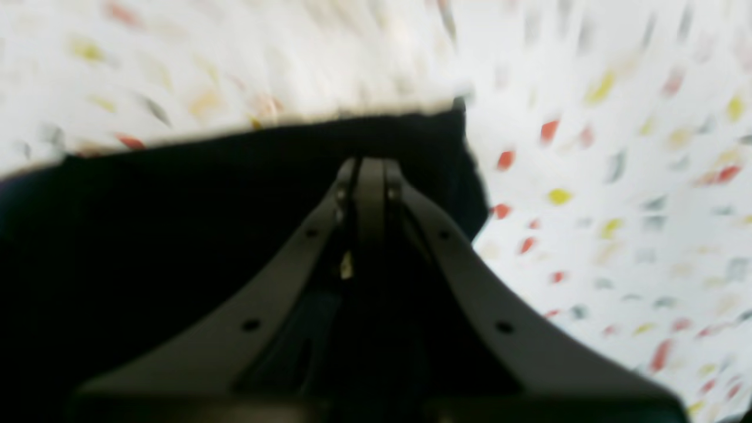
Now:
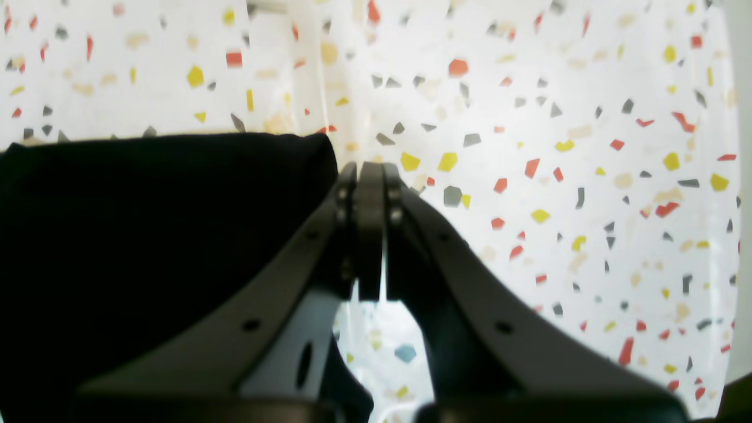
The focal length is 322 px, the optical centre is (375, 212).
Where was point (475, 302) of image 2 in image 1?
on the gripper
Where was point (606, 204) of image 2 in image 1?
[649, 173]
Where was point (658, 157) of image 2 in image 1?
[718, 105]
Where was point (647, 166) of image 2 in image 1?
[704, 118]
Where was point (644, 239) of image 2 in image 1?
[694, 217]
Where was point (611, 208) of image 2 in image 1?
[655, 178]
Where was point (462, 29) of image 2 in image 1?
out of view
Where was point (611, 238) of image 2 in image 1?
[655, 219]
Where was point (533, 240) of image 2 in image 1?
[549, 228]
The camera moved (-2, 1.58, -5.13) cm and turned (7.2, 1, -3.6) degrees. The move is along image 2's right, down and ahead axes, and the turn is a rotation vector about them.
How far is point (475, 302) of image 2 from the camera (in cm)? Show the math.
Same point in image 1: it moves with the camera, so can't triangulate
Depth ~ 6.3 cm
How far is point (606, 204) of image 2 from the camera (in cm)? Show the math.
Same point in image 1: (649, 173)
Lens distortion: small
Without the rotation = (649, 173) rotated by (-7.2, -1, 3.6) degrees = (639, 231)
Disparity in x = 639 - 606 = 33 px
Pixels from centre = 639 - 375 = 264 px
Depth = (focal length * move right - pixels from centre * move ahead) / disparity = (322 * (-2) - 264 * (-5.13)) / 33 = (-644 - (-1354.32)) / 33 = 710.32 / 33 = 21.5 cm
